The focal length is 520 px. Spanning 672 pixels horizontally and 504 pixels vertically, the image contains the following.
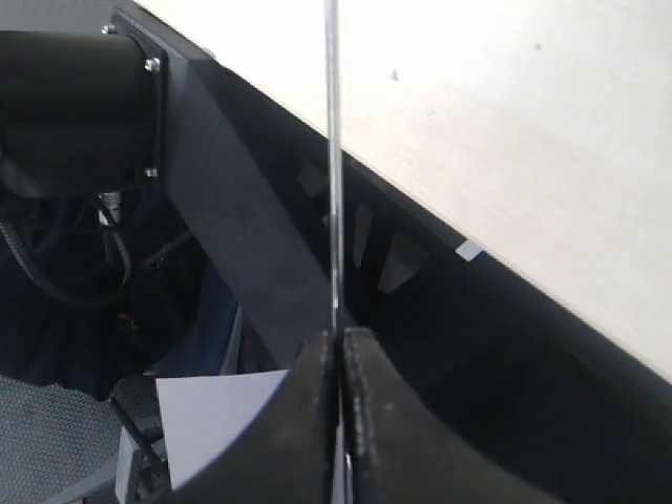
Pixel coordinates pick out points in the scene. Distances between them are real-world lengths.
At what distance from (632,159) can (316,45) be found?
14.0 centimetres

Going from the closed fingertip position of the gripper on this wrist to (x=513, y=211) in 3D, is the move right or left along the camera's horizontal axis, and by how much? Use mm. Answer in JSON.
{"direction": "right", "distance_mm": 56}

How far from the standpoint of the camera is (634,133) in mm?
135

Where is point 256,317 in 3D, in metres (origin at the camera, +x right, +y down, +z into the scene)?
(-0.060, 0.067, 0.394)

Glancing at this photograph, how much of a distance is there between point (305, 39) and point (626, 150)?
0.146 meters

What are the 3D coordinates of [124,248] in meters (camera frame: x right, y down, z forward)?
(-0.153, 0.013, 0.377)

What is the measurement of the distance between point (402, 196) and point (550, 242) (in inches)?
2.49

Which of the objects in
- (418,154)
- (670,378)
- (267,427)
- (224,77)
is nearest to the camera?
(267,427)

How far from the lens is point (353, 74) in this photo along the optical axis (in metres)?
0.213

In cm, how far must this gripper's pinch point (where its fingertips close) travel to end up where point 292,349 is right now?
28.3

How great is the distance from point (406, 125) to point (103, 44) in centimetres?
22.4

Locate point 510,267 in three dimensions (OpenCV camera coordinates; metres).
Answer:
(0.058, 0.012, 0.170)

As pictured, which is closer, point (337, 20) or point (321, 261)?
point (337, 20)

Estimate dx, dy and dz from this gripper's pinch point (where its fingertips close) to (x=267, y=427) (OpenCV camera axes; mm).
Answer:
(-12, -4, -42)

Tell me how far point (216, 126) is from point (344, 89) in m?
0.116

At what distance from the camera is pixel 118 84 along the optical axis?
0.313 m

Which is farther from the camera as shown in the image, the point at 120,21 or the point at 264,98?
the point at 120,21

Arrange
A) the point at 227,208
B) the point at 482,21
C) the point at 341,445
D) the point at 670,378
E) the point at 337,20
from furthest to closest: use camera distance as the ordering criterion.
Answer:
the point at 227,208 → the point at 337,20 → the point at 482,21 → the point at 670,378 → the point at 341,445

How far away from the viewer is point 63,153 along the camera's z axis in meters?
0.307

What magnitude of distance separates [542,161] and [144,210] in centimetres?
30.5

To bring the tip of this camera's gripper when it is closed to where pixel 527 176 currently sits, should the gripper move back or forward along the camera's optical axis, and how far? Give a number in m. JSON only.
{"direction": "forward", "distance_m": 0.040}

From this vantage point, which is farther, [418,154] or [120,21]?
[120,21]

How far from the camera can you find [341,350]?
0.341 ft

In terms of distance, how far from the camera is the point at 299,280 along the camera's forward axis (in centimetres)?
35.3

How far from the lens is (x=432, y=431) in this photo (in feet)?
0.245

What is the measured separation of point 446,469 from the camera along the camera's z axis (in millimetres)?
64

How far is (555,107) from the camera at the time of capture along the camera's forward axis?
150mm
